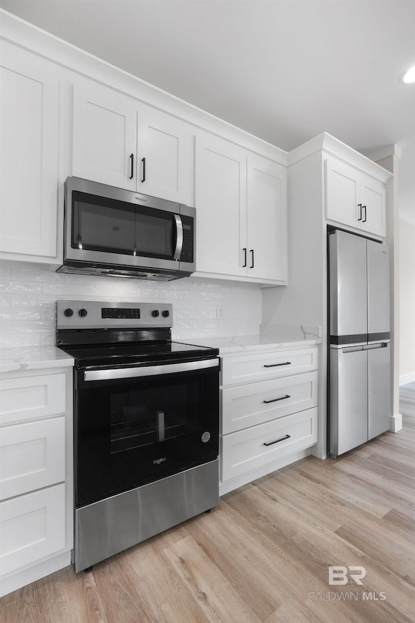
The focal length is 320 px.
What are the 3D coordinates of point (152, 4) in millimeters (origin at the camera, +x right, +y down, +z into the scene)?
(-271, -1500, 1583)

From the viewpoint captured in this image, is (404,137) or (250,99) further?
(404,137)

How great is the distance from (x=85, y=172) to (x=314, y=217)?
1703 mm

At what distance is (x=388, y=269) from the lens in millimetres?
2961

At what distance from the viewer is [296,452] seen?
2.39 metres

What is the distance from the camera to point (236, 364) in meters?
1.96

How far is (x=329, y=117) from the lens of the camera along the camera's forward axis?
252cm

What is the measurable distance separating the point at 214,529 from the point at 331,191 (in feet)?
8.01

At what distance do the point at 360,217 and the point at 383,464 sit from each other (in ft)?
6.55

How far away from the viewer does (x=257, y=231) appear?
2.54 metres

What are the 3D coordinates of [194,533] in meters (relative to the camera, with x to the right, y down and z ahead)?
(-0.07, 1.13, 1.66)

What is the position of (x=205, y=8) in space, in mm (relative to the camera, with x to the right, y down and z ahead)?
(-8, -1505, 1609)

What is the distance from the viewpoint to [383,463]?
243 cm

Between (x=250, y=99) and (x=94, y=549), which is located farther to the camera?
(x=250, y=99)

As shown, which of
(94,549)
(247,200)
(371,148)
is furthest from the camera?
(371,148)

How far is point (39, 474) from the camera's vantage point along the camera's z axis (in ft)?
4.35

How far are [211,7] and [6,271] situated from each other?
5.62 ft

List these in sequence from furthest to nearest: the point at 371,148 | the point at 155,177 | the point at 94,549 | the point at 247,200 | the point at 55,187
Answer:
the point at 371,148 > the point at 247,200 > the point at 155,177 > the point at 55,187 > the point at 94,549

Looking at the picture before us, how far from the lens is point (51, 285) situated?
6.26ft

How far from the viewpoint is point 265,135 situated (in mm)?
2748

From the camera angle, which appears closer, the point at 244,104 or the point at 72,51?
the point at 72,51

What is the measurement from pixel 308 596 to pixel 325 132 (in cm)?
276

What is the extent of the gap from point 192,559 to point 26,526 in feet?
2.40
